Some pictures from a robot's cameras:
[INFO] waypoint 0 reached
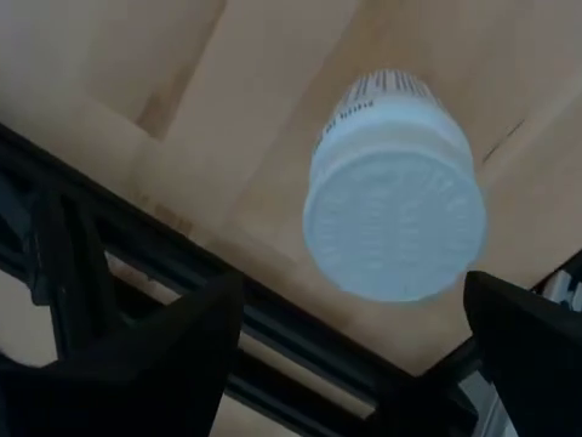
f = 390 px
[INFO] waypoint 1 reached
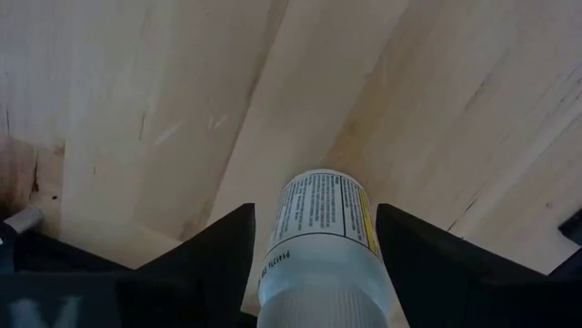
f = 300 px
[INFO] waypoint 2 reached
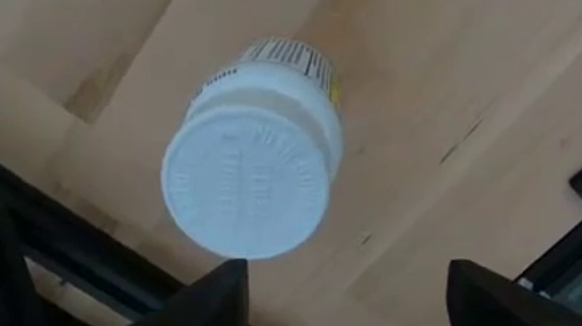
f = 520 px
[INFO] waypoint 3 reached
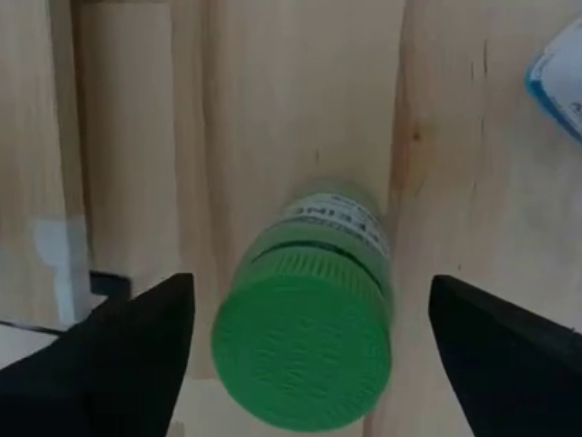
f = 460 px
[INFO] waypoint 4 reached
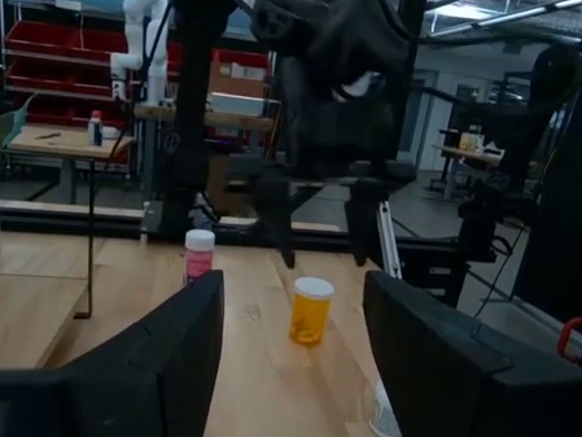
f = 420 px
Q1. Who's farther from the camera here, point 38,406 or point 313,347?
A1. point 313,347

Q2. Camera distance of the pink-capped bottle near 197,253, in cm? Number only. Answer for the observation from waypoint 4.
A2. 55.2

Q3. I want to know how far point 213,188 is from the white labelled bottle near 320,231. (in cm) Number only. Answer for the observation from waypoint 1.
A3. 9.0

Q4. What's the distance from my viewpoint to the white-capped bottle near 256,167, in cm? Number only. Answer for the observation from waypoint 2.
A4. 14.1

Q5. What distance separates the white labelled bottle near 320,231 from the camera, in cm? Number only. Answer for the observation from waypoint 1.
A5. 10.9

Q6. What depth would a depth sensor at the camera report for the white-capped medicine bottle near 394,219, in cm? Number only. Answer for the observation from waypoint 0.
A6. 9.9

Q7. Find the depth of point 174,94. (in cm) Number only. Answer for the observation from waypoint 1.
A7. 15.4

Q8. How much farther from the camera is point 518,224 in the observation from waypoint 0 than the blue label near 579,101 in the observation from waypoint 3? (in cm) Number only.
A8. 5.2

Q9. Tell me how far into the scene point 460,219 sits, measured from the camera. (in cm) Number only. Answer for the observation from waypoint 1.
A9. 16.6

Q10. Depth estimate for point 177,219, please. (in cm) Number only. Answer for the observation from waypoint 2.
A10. 15.0

